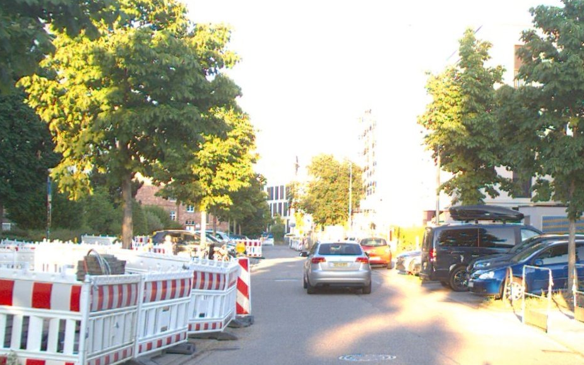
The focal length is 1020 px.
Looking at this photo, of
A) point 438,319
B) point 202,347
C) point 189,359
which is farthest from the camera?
point 438,319

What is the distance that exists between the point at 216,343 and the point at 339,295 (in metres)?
10.8

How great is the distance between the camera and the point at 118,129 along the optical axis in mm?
23795

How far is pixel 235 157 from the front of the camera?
44.6m

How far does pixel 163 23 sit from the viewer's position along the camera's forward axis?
23.1 metres

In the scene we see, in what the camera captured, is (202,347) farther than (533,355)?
Yes

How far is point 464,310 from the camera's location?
22368mm

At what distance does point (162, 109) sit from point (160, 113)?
127 mm

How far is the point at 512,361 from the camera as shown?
42.6 feet

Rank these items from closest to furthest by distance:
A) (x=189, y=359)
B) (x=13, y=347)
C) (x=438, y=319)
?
(x=13, y=347), (x=189, y=359), (x=438, y=319)

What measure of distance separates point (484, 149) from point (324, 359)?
852 inches

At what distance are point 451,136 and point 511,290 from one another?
10412 millimetres

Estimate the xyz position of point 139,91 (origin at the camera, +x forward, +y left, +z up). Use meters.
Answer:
(21.64, 3.10, 1.76)

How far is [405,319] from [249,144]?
2737 centimetres

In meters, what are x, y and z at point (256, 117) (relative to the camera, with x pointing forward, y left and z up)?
(46.79, 1.59, 2.77)

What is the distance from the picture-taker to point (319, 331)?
1734 centimetres

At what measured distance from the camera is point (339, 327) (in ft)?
58.6

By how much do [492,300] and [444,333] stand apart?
23.8 feet

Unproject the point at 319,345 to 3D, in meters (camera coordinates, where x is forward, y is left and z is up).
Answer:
(15.17, -0.41, -2.31)

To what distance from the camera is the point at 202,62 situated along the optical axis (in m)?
23.1

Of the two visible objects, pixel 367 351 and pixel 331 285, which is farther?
pixel 331 285

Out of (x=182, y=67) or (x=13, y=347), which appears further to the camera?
(x=182, y=67)

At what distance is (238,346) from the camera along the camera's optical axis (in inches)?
609
